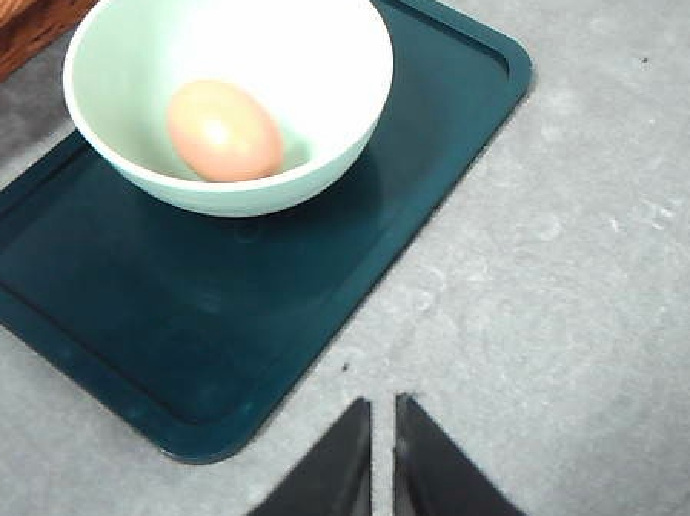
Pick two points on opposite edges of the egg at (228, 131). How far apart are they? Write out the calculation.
True span ≈ 4.7 cm
Edge pixels: (168, 131), (280, 131)
Apparent span = 280 - 168 = 112 px
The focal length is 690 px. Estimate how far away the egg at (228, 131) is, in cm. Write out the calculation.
Distance = focal length × true span / apparent span = 690 × 4.7 / 112 = 29.0 cm
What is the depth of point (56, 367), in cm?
28.1
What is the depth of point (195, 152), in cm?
28.8
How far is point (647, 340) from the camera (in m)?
0.30
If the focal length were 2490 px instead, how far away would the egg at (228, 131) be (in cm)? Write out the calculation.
Distance = focal length × true span / apparent span = 2490 × 4.7 / 112 = 104.5 cm
